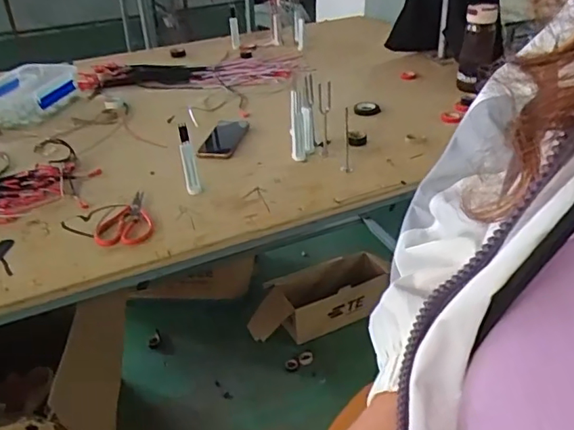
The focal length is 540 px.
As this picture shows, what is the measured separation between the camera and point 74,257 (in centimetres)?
83.8

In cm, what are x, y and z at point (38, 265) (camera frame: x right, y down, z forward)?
(-38.5, 7.8, 82.8)

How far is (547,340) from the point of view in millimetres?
170

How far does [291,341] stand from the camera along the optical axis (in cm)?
160.9

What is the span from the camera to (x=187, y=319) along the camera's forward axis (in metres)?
1.704

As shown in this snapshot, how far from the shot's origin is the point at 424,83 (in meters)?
1.366

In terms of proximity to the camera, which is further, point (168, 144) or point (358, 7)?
point (358, 7)

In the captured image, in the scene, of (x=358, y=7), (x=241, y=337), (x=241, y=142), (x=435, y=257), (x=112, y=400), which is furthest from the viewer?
(x=358, y=7)

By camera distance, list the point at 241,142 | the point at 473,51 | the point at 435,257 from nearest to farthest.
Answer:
the point at 435,257, the point at 241,142, the point at 473,51

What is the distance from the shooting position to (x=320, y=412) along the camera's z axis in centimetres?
139.0

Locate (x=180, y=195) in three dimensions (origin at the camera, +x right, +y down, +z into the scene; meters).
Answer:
(-0.193, -0.035, 0.971)

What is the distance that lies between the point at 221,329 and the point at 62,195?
84.5 centimetres

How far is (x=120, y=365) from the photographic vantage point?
1.563 meters

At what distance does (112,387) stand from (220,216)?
2.792 ft

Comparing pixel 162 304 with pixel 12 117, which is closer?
pixel 12 117

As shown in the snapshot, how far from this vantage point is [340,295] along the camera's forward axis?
161.2 cm

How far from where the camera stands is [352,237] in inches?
71.76

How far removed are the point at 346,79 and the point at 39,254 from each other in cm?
92.1

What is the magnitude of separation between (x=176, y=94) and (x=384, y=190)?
27.47 inches

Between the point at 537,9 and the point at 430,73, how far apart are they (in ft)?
4.144

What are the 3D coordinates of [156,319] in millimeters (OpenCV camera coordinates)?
(-408, 327, 1674)

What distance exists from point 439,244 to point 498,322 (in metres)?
0.145

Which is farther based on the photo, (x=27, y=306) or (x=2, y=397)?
(x=2, y=397)
